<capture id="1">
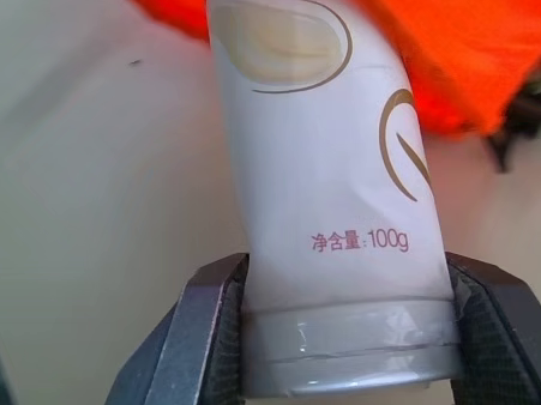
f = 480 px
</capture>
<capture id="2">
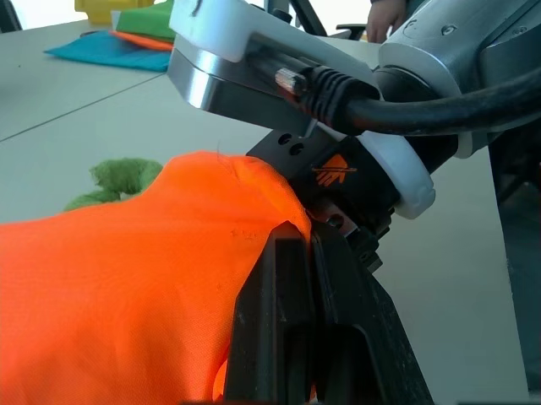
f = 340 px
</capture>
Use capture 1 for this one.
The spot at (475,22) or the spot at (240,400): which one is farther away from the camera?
The spot at (475,22).
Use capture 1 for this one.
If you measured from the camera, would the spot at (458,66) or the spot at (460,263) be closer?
The spot at (460,263).
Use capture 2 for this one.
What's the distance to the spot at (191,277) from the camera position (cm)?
10.2 centimetres.
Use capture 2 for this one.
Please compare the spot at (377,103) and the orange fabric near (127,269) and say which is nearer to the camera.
The spot at (377,103).
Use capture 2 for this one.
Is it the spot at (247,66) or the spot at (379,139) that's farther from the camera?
The spot at (379,139).
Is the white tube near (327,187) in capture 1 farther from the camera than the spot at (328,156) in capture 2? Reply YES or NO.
NO.
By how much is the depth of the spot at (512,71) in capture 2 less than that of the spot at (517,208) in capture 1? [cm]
2.9 centimetres.
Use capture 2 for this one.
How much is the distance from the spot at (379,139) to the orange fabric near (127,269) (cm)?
8.9 centimetres.
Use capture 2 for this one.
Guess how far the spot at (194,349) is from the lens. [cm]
8.9 centimetres.
